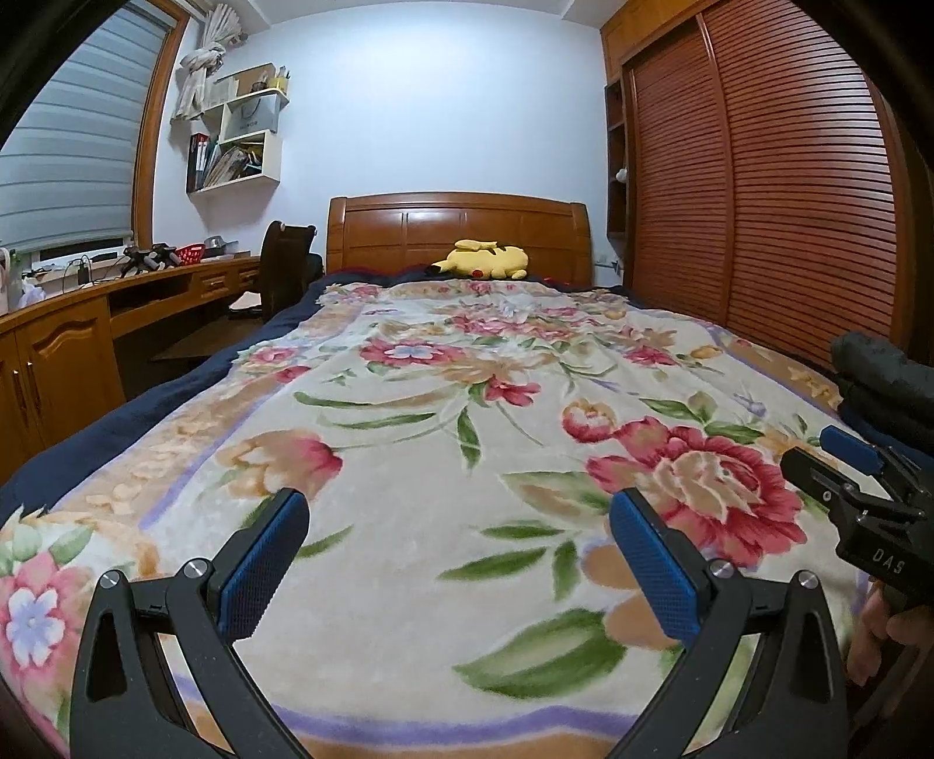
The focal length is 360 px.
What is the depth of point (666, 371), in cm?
60.2
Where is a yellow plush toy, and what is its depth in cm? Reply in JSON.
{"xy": [474, 259], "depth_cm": 157.1}
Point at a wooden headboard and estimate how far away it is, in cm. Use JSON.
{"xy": [394, 233], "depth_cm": 168.0}
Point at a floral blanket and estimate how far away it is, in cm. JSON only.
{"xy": [459, 607], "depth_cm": 19.3}
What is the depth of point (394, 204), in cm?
165.6
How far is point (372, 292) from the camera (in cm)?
139.0
